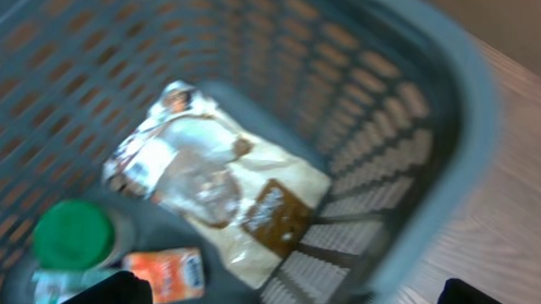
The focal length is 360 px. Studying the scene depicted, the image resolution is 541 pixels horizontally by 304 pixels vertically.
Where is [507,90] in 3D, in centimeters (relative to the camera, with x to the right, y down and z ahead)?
(35.2, -9.1, 50.6)

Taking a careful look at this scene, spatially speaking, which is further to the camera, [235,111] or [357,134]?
[235,111]

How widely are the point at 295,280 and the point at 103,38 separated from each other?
26.3 centimetres

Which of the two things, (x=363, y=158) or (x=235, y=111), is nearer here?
(x=363, y=158)

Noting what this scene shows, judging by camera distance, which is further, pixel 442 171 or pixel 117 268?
pixel 117 268

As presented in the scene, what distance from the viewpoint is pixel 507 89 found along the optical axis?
507 millimetres

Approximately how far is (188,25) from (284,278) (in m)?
0.27

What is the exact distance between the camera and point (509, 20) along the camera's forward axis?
0.50 m

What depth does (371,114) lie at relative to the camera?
29.5cm

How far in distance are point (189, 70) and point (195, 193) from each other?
0.14 m

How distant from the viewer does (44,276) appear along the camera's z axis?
384mm

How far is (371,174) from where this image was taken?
0.30 metres

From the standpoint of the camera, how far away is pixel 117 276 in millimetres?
87

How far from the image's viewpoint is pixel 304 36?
27.8 cm

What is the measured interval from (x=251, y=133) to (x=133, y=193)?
155 mm

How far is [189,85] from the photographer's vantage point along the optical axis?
0.44 m

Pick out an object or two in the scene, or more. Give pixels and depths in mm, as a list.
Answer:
- basket (453, 100): 201 mm
- orange packet (164, 274): 361 mm
- green-capped bottle (74, 235): 333 mm
- pouch (217, 183): 401 mm

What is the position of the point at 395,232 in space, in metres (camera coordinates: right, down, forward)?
(0.065, 0.042, 0.180)
